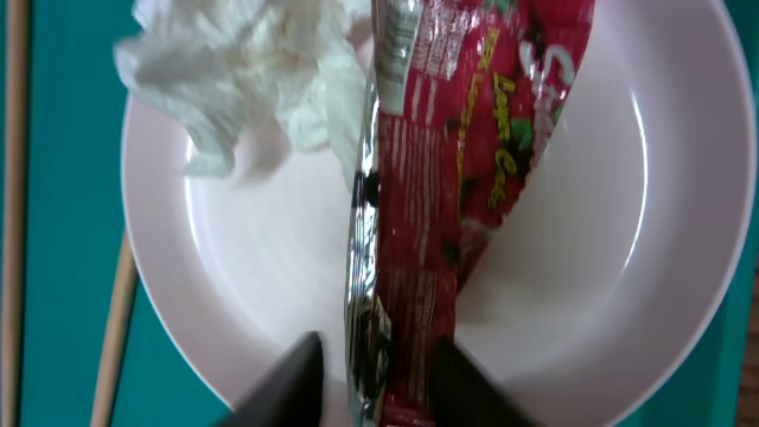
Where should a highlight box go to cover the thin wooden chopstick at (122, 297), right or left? Left.
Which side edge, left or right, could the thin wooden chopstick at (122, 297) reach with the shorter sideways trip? Left.
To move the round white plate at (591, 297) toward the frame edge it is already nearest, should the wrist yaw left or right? Left.
